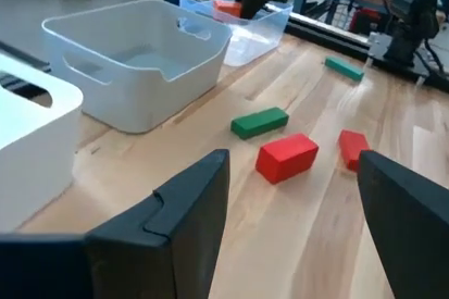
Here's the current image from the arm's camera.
left shift needed to align gripper with the green block at (x=263, y=121)? Answer yes or no.
yes
How much lateral travel brings the tool tip in line with the white bin at (x=104, y=41)? Give it in cm.
left 21.5 cm
Distance of the red block at (x=288, y=153) from the lens? Give it in cm.
roughly 35.1 cm
would 70 cm of forward travel leave the gripper short of the green block at (x=263, y=121)
Answer yes or no.
no
Please estimate how far the white bin at (x=104, y=41) lies ahead of the gripper tips along its pointing axis. Give it in cm.
roughly 34.3 cm
